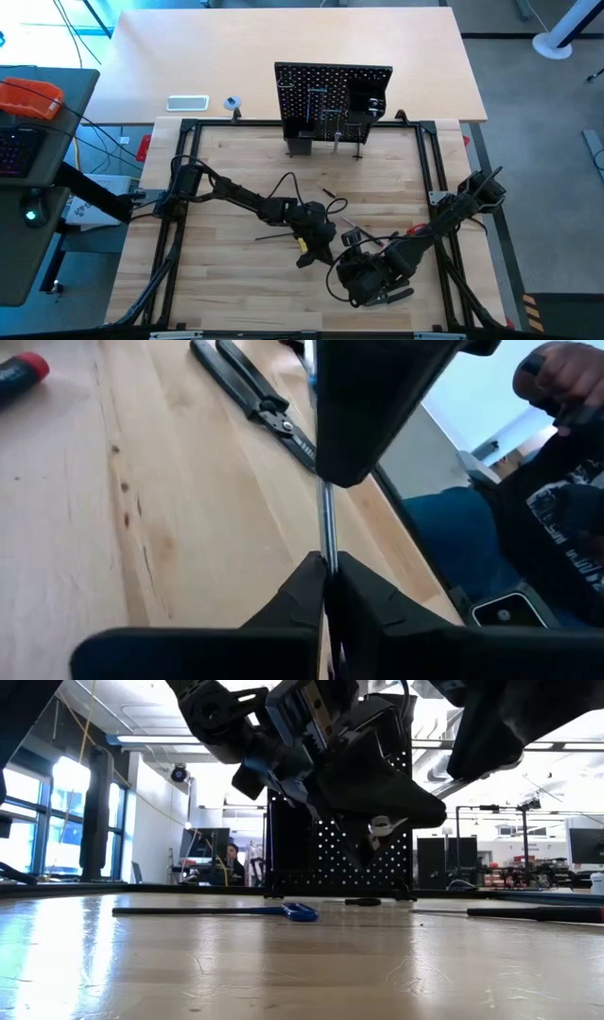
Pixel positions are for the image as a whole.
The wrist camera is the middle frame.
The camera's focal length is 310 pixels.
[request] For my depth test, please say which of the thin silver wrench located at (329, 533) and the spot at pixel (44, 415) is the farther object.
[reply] the spot at pixel (44, 415)
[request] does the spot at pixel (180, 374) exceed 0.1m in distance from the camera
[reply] yes
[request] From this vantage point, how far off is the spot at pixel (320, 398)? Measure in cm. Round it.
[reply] 8cm
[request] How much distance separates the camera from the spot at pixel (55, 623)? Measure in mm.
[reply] 122mm
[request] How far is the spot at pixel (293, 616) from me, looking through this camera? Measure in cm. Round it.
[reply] 6cm
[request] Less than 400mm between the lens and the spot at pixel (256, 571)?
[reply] yes
